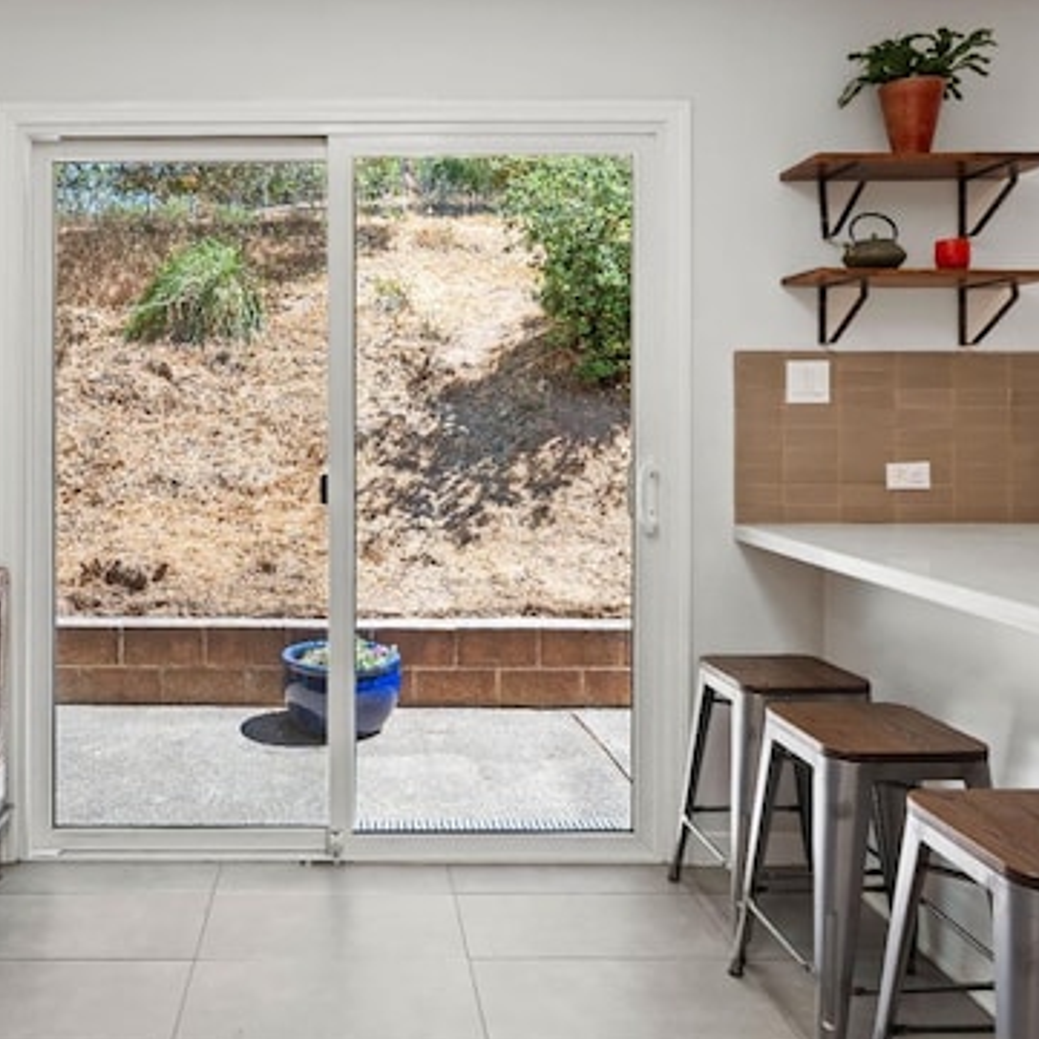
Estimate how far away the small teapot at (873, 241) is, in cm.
294.5
